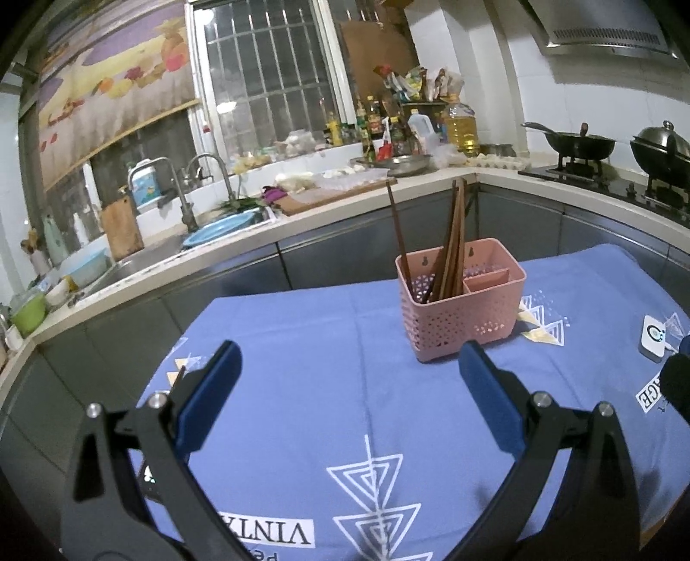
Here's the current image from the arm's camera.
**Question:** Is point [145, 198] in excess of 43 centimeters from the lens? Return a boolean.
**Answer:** true

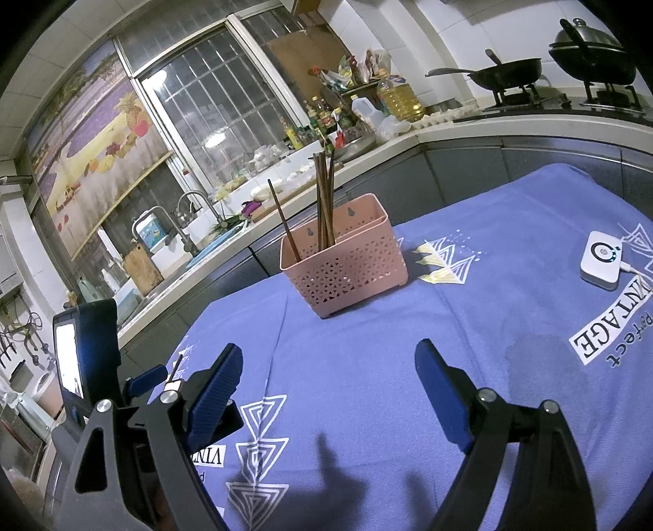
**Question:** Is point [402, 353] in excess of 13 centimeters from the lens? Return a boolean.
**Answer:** true

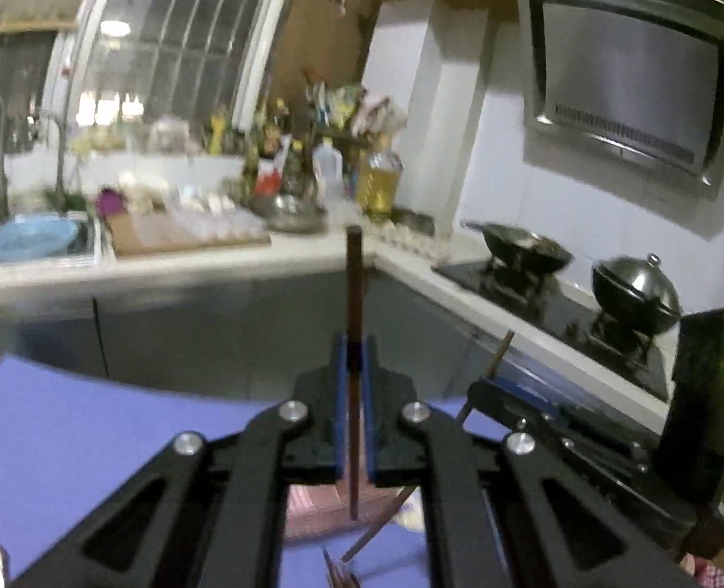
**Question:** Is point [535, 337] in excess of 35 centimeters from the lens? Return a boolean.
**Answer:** true

